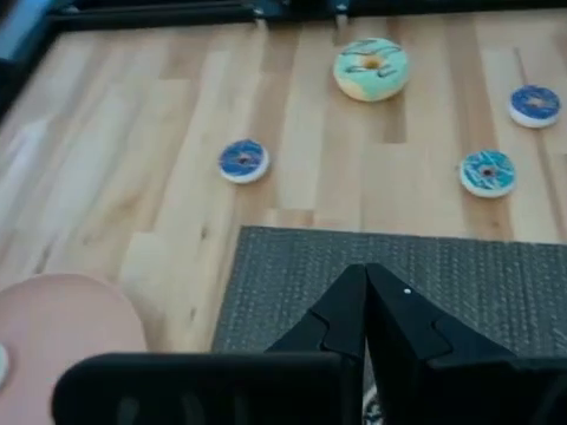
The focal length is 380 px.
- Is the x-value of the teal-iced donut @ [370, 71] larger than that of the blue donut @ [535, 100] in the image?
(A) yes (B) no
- (B)
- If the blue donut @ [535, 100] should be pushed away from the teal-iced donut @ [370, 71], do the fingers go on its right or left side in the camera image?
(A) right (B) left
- (B)
